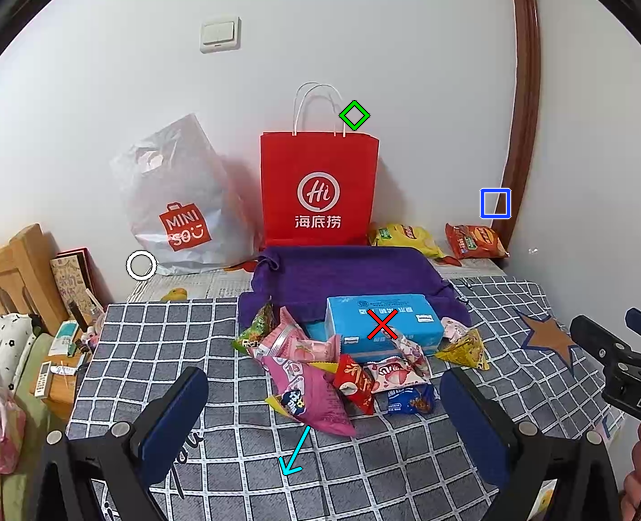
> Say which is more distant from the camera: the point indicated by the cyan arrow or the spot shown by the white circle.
the spot shown by the white circle
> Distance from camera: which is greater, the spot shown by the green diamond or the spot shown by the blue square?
the spot shown by the blue square
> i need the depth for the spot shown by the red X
~32.0 centimeters
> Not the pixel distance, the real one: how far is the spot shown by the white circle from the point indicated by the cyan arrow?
~69.8 centimeters
